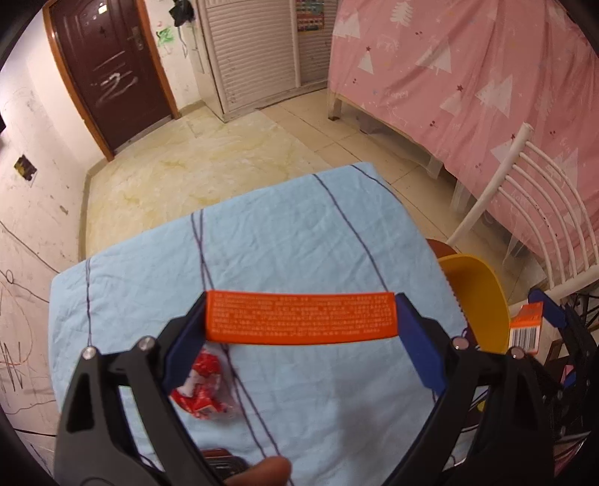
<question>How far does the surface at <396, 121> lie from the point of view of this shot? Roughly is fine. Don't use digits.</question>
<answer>Four feet</answer>
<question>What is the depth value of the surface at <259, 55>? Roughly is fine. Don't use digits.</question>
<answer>Five feet</answer>
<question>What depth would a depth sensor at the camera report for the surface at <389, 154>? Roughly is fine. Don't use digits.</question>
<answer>Five feet</answer>
